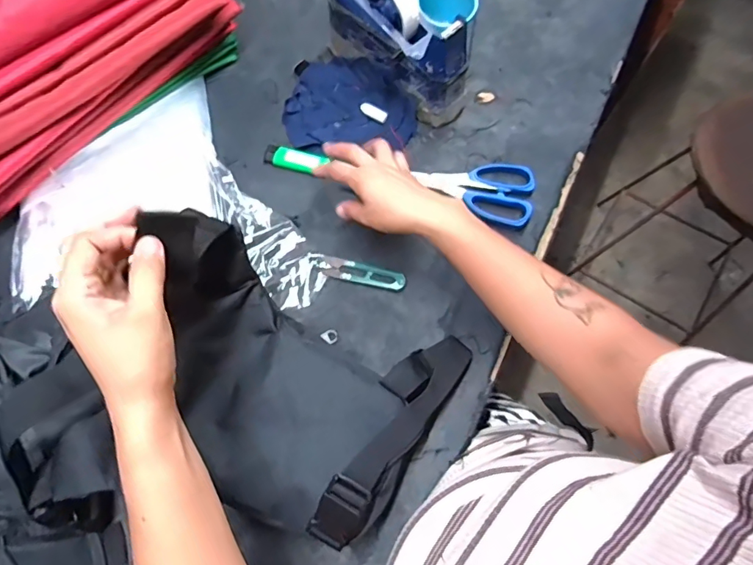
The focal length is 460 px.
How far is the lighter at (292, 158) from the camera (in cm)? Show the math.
Edges: (266, 150), (326, 164)
Actual size: about 7.5 cm
Apparent size = sqrt((326 - 266)^2 + (164 - 150)^2) = 62 px
Depth = focal length * actual size / apparent size = 460 * 7.5 / 62 = 55.6 cm
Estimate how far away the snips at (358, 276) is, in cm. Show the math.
Edges: (311, 261), (406, 283)
Actual size: about 10.7 cm
Apparent size = sqrt((406 - 311)^2 + (283 - 261)^2) = 98 px
Depth = focal length * actual size / apparent size = 460 * 10.7 / 98 = 50.2 cm
